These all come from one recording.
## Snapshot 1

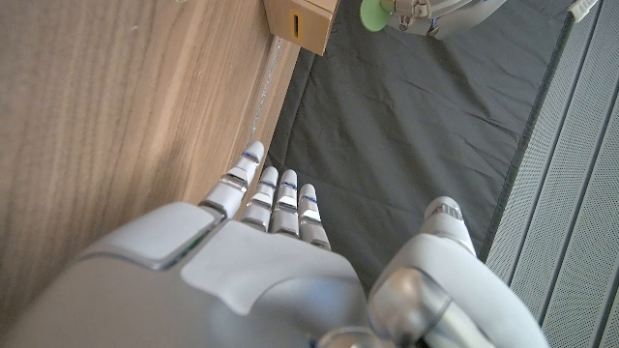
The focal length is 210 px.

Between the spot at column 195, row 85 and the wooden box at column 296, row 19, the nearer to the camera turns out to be the spot at column 195, row 85.
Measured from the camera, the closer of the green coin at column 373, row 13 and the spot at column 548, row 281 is the green coin at column 373, row 13.
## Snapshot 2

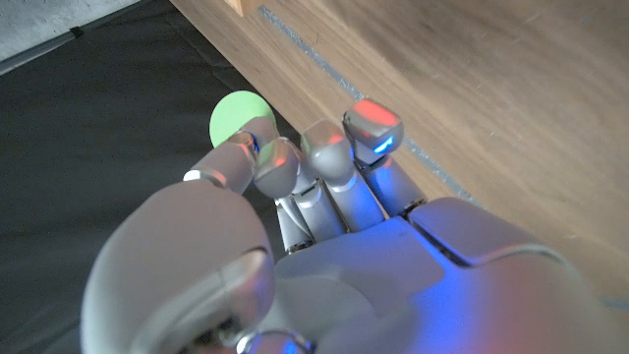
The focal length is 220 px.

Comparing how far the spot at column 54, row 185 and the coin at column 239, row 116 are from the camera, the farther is the spot at column 54, row 185.
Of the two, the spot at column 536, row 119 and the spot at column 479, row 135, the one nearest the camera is the spot at column 536, row 119.
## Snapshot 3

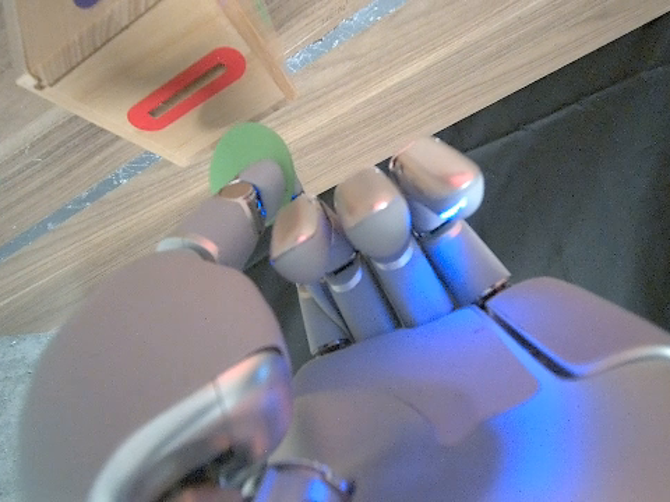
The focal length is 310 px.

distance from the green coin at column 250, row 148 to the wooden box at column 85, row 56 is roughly three inches
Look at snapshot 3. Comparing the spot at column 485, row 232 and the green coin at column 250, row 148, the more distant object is the spot at column 485, row 232.
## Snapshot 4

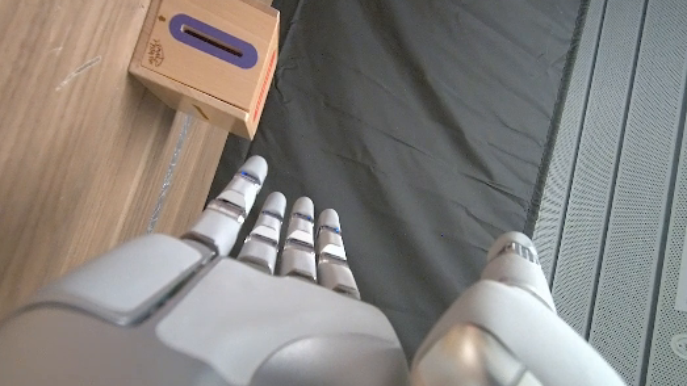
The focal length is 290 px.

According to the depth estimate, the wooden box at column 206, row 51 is nine inches from the camera.
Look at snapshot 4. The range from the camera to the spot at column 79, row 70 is seven inches.
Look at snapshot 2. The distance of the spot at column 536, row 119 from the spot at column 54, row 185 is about thirty-four inches.
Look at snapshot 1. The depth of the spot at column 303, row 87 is twenty-seven inches.
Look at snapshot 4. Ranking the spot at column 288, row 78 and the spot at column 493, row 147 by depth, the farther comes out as the spot at column 493, row 147.
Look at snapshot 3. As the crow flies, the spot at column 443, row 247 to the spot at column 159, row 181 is fourteen inches.
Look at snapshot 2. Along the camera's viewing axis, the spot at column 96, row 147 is twenty-two inches out.
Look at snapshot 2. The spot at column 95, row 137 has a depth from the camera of twenty-two inches.
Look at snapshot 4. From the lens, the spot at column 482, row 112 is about thirty-two inches away.
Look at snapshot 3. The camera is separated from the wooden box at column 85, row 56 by five inches.
